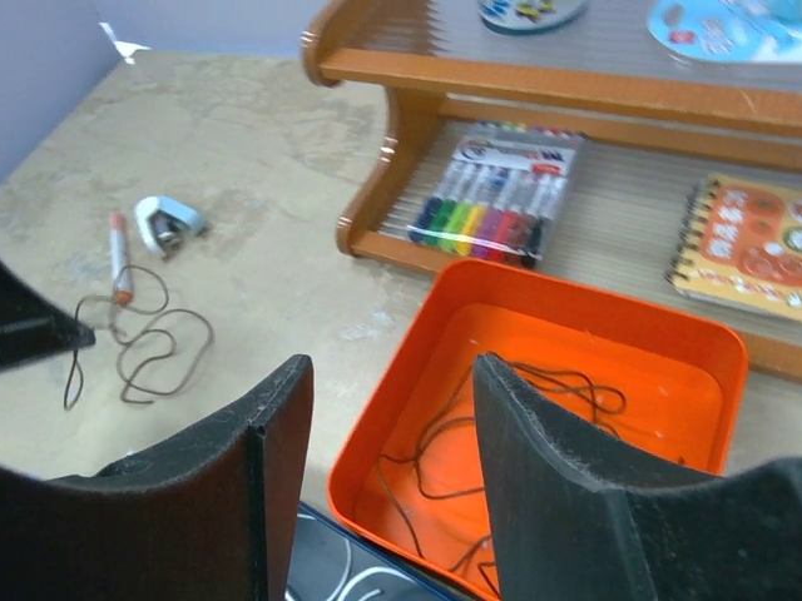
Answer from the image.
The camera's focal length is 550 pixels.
Which half of the photo should I crop off to remove the stapler, left or right?
=> left
If the right side of the image is trimmed away right up to the gripper, is the stapler removed?
=> no
Would swinging the camera right bring the orange tray at [554, 324] closer to the middle of the image?
=> yes
If the camera were level and pointing due north, would the orange tray at [554, 324] be toward the west or east?
=> east
